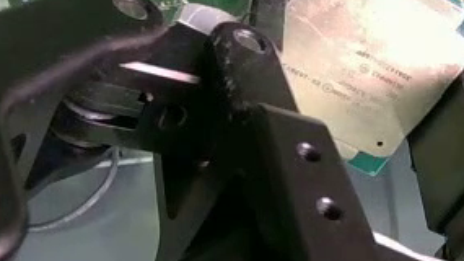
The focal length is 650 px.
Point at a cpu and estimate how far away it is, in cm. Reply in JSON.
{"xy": [389, 70], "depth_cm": 14.2}
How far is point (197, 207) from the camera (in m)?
0.103
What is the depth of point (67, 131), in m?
0.103
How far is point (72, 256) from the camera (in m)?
0.237
